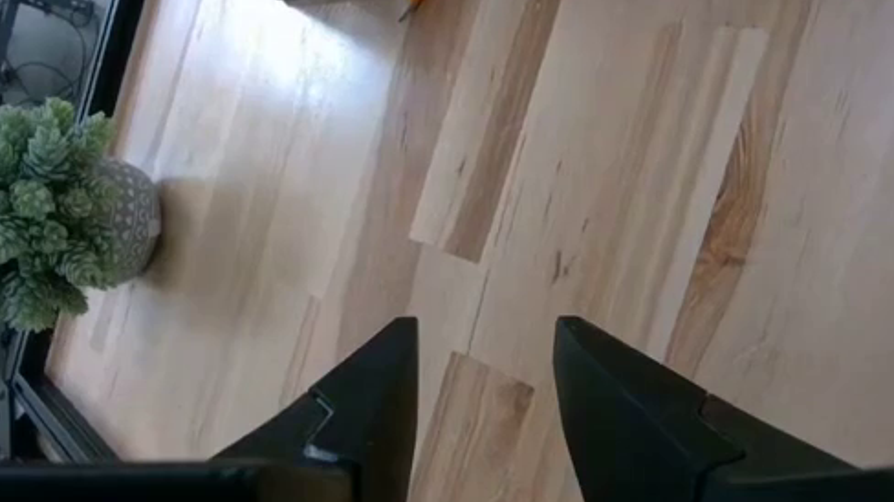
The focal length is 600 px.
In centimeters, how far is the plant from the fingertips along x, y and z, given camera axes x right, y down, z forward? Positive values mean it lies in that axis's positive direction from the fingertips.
(-26.1, -3.2, 22.5)
